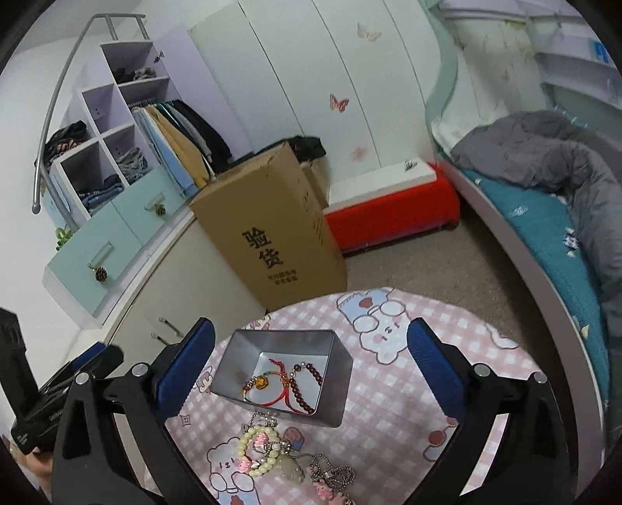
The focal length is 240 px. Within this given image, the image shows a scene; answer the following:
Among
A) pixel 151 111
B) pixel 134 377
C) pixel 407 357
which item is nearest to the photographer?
pixel 134 377

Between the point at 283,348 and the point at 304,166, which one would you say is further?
the point at 304,166

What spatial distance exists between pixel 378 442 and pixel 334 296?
22.3 cm

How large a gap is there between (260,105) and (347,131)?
568mm

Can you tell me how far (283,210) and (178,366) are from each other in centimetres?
87.8

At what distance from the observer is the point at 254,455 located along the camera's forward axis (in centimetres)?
20.9

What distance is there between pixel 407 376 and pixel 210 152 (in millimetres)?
1378

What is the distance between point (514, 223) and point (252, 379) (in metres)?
0.911

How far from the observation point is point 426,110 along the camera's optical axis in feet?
3.764

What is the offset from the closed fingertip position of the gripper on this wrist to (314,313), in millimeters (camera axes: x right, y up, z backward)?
(6, -53, -225)

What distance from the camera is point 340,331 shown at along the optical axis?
0.310 metres

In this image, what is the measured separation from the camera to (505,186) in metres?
0.737

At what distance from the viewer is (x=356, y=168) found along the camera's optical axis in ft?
4.842

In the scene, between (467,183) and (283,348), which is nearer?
(283,348)

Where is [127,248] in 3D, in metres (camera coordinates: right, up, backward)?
(-0.702, 0.021, -0.727)

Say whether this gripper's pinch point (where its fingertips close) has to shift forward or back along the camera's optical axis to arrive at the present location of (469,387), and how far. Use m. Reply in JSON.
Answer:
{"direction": "back", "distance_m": 0.075}

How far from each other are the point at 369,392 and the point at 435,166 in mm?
1501

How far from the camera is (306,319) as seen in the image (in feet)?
1.159

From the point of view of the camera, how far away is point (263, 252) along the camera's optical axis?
105.9 cm

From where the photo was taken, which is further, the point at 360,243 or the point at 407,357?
the point at 360,243

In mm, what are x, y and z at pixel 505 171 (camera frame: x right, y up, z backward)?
(846, 354, -737)

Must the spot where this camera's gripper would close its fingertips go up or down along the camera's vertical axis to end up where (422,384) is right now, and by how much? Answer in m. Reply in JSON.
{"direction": "down", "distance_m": 0.103}

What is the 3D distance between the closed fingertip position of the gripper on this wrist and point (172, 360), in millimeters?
78

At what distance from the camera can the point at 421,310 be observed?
27.2 cm

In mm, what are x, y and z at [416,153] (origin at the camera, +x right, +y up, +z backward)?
(685, 646, -1351)

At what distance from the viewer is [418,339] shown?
91mm

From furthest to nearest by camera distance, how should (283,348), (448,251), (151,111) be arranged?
(448,251) > (151,111) > (283,348)
